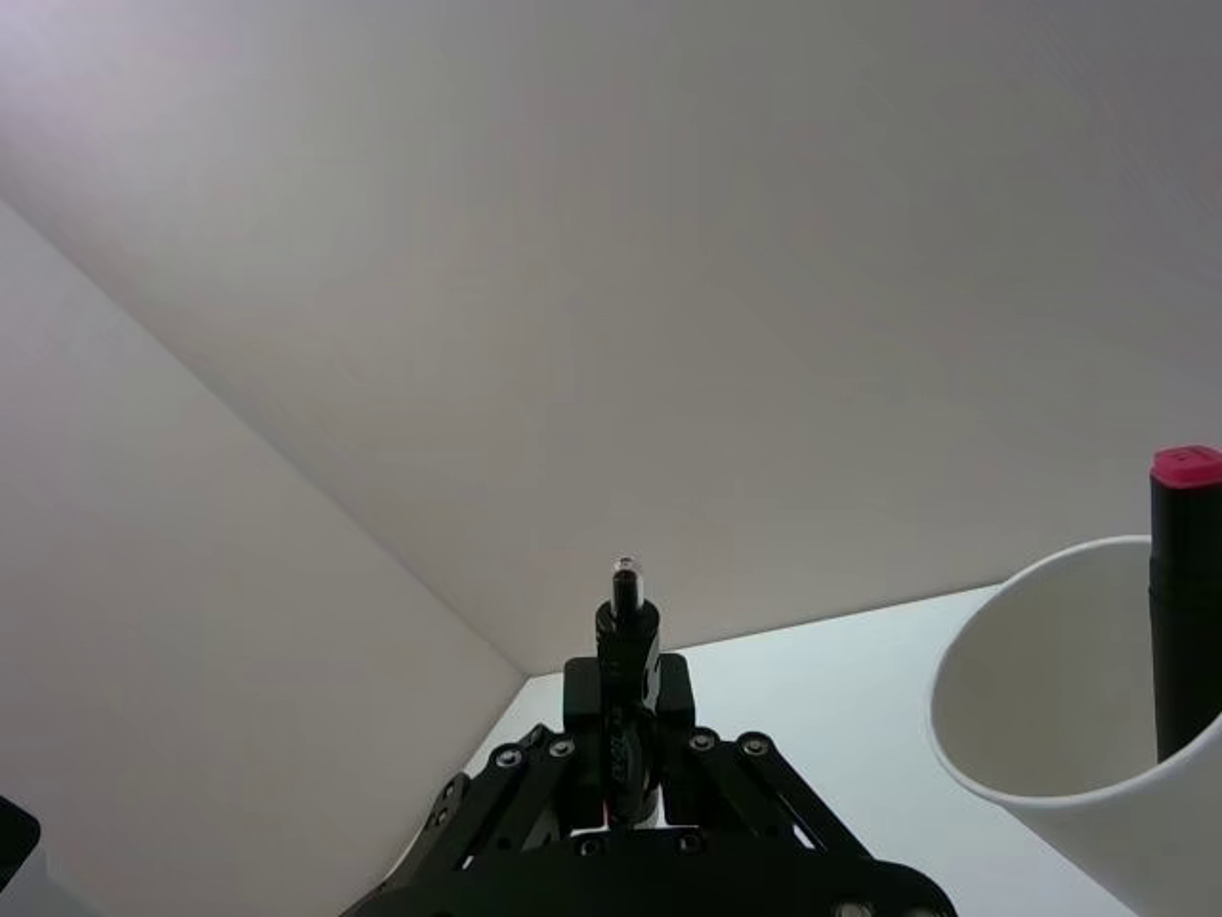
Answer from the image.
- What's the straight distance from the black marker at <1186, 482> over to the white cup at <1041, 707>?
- ~9.6 centimeters
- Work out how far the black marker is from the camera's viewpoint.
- ~16.8 centimeters
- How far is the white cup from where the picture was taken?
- ~23.1 centimeters
